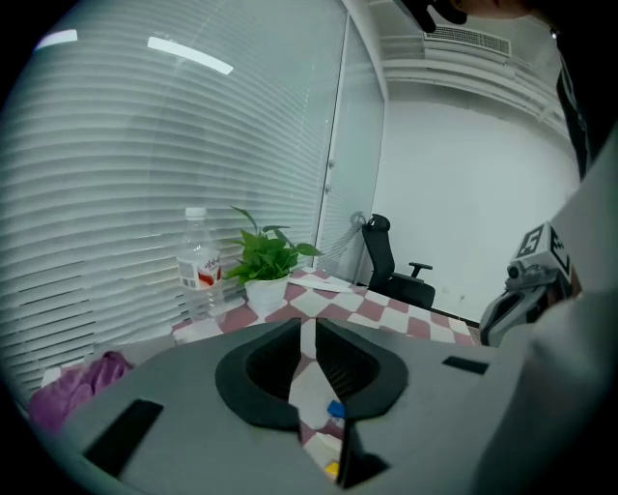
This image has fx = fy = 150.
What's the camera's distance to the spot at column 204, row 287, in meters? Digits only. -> 0.196
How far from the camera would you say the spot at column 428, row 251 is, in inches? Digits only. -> 55.1
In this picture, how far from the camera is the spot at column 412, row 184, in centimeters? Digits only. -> 135.3
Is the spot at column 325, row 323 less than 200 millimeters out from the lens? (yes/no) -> yes
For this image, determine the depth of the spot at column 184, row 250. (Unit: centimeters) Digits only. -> 18.0
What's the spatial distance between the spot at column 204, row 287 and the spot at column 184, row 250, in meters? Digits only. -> 0.064
